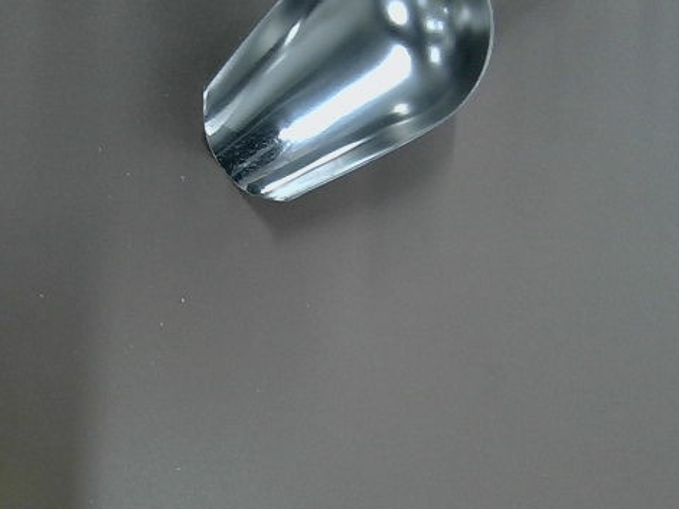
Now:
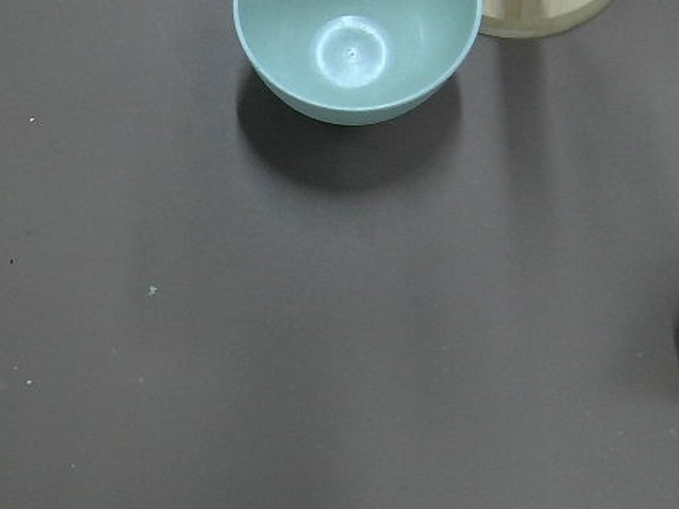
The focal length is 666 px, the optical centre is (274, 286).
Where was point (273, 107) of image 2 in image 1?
out of view
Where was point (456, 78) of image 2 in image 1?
out of view
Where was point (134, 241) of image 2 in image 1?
out of view
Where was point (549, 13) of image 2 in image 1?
out of view
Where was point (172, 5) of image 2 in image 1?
out of view
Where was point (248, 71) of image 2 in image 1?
out of view
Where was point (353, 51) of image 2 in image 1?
out of view
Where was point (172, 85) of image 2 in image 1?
out of view
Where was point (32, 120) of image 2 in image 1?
out of view
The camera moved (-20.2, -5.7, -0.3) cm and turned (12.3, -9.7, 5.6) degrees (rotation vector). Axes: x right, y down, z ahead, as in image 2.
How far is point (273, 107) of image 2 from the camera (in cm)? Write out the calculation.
Match in image 1: out of view, so can't triangulate
Depth ≈ 41.1 cm
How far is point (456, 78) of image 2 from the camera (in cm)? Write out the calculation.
Match in image 1: out of view, so can't triangulate
Depth ≈ 40.7 cm
